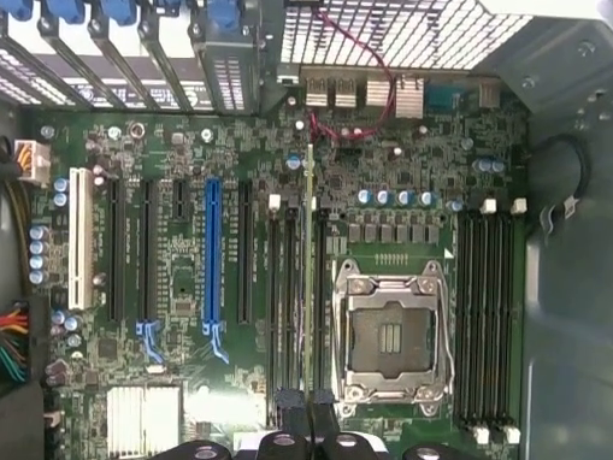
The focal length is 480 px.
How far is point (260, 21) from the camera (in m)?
0.205
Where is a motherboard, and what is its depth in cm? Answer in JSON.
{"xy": [229, 261], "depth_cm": 30.7}
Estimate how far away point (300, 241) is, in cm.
30.7
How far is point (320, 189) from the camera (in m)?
0.310
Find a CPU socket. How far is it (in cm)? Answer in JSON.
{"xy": [392, 358], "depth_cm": 31.1}
